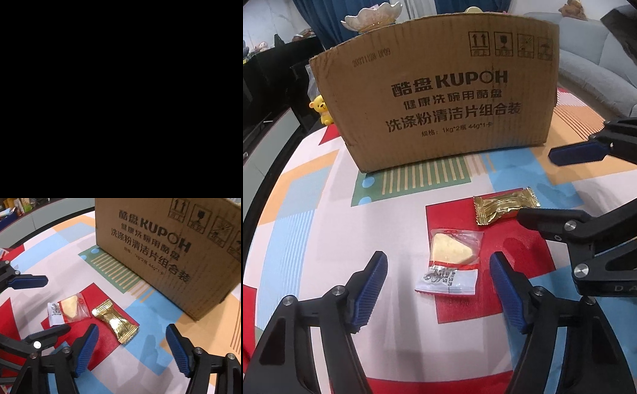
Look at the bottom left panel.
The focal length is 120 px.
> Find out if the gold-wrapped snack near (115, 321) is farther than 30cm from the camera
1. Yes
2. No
2
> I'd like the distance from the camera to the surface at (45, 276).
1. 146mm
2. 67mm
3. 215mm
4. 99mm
1
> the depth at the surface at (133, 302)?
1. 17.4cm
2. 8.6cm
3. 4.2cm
1
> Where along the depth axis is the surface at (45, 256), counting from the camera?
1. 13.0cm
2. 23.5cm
2
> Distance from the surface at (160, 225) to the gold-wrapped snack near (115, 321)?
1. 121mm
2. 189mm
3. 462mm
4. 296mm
1
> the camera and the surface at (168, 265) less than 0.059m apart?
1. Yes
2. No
2
